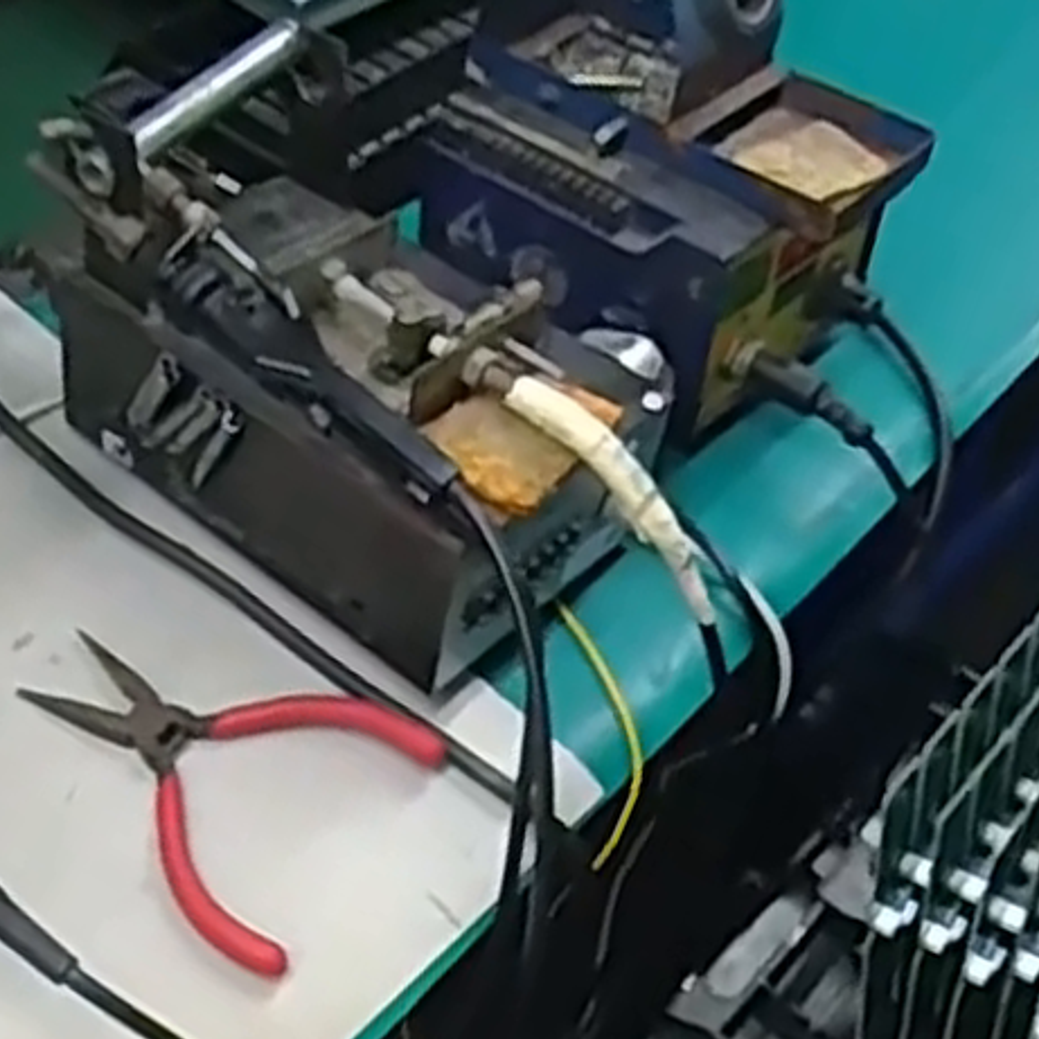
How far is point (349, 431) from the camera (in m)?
0.444
